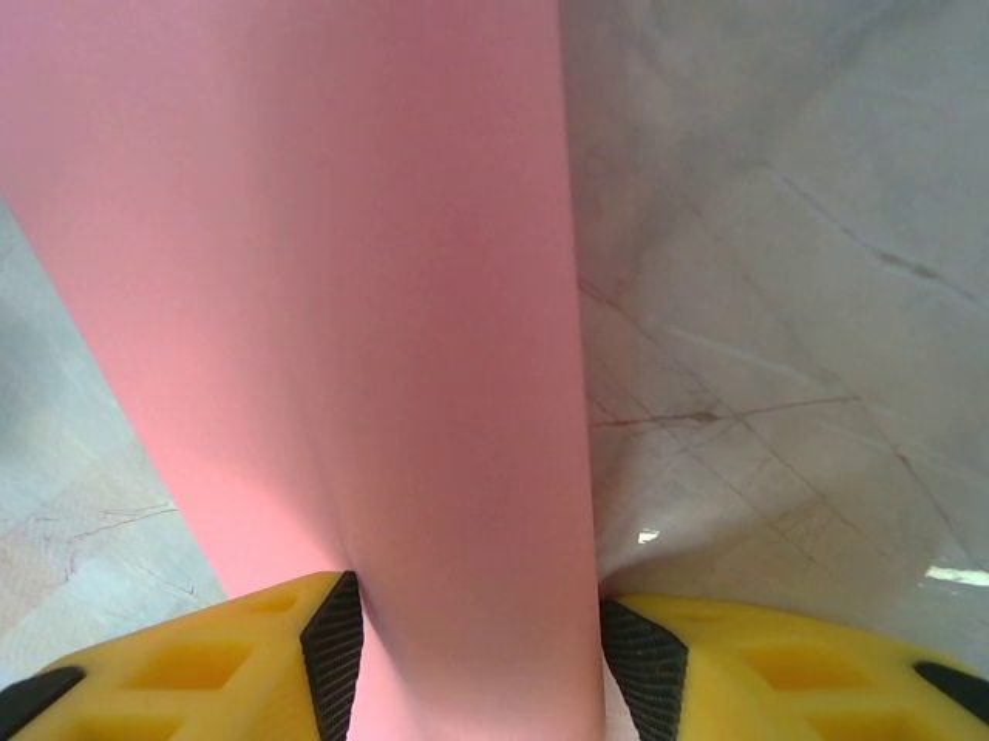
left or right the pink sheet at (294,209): left
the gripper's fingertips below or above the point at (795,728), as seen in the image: above
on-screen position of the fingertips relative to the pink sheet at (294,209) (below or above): below
